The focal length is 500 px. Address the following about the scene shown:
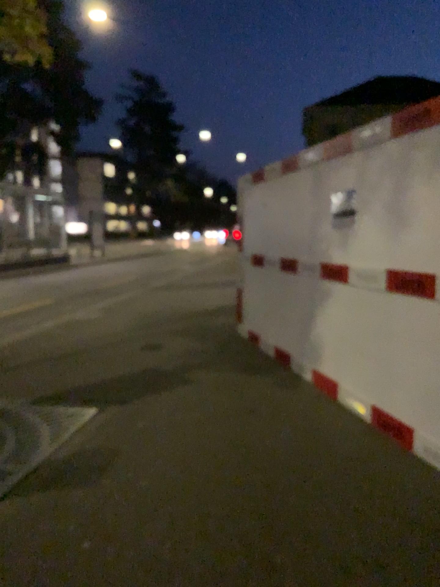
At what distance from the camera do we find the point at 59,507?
8.34 feet

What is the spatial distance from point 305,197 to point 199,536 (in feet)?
10.4

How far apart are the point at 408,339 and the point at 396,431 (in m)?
0.61

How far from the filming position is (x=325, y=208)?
420 centimetres

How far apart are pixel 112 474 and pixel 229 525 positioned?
2.76 ft

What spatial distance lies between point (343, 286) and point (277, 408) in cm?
109

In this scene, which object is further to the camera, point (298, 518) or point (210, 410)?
point (210, 410)

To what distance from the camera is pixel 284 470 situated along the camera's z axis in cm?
288

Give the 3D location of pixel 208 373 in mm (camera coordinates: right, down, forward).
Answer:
(-103, 851, 4902)

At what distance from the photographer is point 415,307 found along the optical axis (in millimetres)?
3105

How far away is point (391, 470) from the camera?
2848 millimetres

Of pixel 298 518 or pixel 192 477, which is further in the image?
pixel 192 477

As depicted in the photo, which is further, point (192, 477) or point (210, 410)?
point (210, 410)

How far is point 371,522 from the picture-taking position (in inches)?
92.4

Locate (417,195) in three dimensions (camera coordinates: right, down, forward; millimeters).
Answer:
(1194, -555, 3008)

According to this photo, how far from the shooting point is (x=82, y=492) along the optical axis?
2.67 m

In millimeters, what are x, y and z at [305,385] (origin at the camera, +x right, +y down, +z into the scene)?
(784, 897, 4562)

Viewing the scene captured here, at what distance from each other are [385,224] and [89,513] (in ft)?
8.19

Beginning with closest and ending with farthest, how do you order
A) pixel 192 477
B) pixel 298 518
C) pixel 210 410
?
1. pixel 298 518
2. pixel 192 477
3. pixel 210 410

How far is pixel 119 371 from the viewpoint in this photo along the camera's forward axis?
4.98 metres

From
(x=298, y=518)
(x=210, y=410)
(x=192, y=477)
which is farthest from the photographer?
(x=210, y=410)

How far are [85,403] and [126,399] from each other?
1.10 feet

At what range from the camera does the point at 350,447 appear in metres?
3.16
